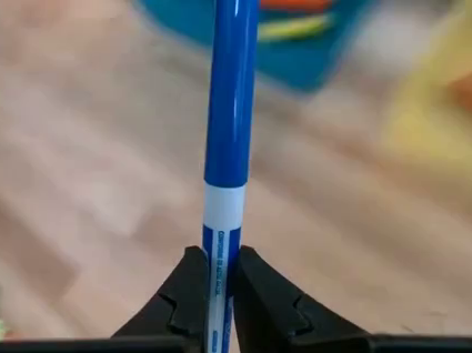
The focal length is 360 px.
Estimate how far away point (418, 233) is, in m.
0.229
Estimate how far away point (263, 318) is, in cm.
6.8
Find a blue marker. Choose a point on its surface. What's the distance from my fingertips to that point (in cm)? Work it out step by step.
Where the fingertips would meet: at (221, 262), depth ≈ 10.9 cm
Blue marker: at (233, 98), depth ≈ 8.9 cm
Ahead = object depth - fingertip depth = 8.9 - 10.9 = -2.0 cm
Right of the fingertips ≈ 0.1 cm
Down from the fingertips ≈ -4.4 cm
Distance = √(ahead² + right² + down²) = √((-2.0)² + 0.1² + (-4.4)²) = 4.8 cm
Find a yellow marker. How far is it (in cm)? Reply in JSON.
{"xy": [305, 27], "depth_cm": 26.5}
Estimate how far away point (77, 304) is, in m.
0.285
